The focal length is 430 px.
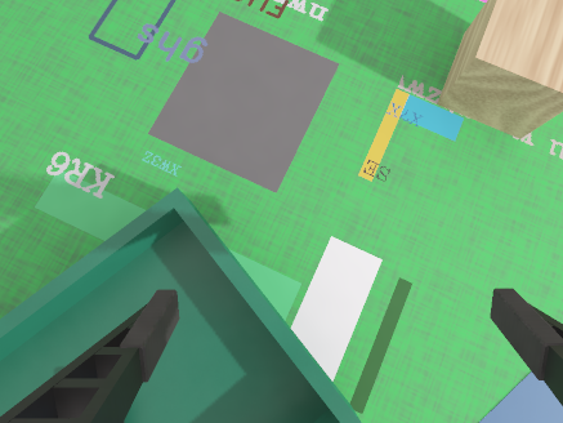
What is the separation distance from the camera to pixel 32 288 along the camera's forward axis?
0.20 metres

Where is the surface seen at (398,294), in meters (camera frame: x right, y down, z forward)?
(0.055, 0.039, 0.201)

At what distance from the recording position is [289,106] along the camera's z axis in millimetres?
218

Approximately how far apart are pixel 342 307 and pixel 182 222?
0.08m

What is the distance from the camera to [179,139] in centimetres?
21.5

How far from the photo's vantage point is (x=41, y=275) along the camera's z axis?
203mm

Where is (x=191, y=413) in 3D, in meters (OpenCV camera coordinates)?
(-0.038, 0.085, 0.190)

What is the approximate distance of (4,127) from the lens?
0.22 meters

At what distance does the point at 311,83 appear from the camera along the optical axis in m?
0.22

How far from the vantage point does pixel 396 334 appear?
198 mm

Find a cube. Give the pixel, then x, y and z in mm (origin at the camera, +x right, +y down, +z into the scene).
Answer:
(523,57), at (102, -65, 173)

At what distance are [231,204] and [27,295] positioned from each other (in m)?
0.10

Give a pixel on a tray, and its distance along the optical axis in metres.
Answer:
(196, 395), 0.191 metres

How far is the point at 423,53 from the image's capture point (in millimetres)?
224
